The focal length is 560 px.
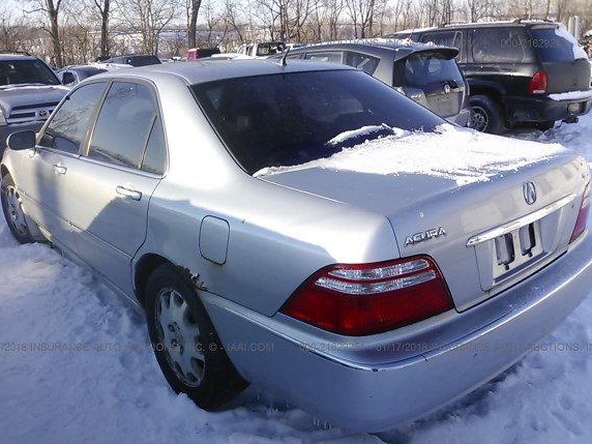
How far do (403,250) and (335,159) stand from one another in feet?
2.54

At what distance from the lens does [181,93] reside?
9.11 feet

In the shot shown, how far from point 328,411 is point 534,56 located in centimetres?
767

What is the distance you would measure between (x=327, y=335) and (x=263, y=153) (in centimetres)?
93

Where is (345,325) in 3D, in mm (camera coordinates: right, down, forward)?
(168, 353, 1917)

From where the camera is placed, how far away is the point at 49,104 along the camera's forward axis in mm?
7787

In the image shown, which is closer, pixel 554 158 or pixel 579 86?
pixel 554 158

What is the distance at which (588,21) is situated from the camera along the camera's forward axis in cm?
4877

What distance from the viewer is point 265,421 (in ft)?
8.49

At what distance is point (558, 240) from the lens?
8.49 feet

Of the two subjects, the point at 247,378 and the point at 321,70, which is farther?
the point at 321,70

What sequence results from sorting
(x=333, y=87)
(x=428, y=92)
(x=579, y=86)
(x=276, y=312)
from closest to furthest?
(x=276, y=312) < (x=333, y=87) < (x=428, y=92) < (x=579, y=86)

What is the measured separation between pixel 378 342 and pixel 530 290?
32.2 inches

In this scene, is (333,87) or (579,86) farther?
(579,86)

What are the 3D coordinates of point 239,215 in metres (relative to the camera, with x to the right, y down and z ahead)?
(-0.22, -0.02, 2.21)

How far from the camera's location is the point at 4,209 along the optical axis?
17.0 feet

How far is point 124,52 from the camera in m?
32.3

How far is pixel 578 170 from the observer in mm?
2703

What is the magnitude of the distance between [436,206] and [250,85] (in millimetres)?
1349

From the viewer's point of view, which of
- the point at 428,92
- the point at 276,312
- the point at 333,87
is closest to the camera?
the point at 276,312

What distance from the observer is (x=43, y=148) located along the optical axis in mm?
4114

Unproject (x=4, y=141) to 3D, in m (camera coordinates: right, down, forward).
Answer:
(-3.83, -1.06, 7.37)

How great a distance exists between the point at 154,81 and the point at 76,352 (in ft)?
5.22
